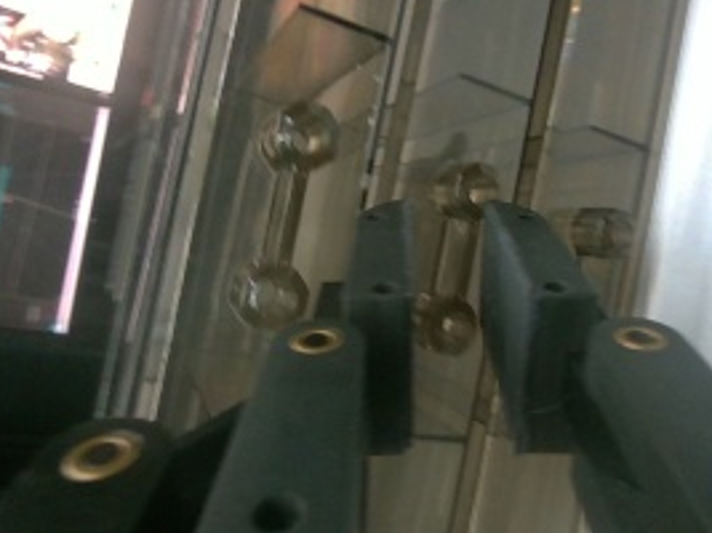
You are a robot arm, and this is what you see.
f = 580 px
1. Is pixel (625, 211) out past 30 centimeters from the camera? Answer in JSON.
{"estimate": false}
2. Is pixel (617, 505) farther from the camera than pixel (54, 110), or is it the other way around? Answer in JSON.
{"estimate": "pixel (54, 110)"}
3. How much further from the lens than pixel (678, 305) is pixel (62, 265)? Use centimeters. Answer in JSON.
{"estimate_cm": 124}
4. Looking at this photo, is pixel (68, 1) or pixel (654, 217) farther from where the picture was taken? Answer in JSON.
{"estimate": "pixel (68, 1)"}
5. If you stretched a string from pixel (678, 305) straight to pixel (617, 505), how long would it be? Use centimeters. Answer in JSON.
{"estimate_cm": 7}
